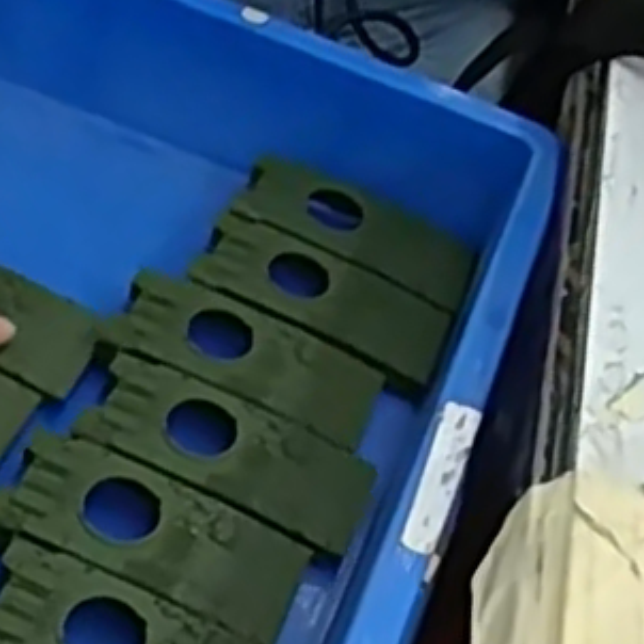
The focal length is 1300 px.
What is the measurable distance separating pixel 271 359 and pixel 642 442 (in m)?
0.156

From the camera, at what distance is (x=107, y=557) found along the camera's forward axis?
417mm

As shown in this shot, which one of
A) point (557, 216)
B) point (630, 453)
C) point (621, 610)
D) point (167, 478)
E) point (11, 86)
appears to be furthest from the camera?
point (11, 86)

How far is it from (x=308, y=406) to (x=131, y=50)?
193mm

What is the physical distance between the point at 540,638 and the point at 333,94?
290mm

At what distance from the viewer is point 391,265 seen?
21.99 inches

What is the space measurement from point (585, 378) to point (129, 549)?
156 mm

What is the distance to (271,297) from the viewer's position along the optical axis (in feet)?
1.710

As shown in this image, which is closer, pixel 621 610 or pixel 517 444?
pixel 621 610

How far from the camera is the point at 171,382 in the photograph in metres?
0.476

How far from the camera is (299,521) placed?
449 mm

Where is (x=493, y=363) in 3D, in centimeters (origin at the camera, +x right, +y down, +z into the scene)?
(5.8, 1.4, 44.9)

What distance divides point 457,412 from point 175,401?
107mm

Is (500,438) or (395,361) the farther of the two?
(395,361)

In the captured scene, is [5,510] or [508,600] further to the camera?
[5,510]

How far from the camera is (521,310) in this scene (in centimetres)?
46.2

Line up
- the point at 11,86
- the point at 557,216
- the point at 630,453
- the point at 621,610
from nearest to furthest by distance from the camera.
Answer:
the point at 621,610, the point at 630,453, the point at 557,216, the point at 11,86

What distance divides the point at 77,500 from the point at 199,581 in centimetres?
5.0

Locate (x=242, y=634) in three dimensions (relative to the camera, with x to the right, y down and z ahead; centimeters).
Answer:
(-2.6, 10.0, 41.2)

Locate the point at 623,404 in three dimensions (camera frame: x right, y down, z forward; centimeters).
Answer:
(9.3, 2.6, 40.7)

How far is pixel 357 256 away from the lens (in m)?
0.554

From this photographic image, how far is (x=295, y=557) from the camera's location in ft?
1.455

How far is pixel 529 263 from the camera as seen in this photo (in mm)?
483
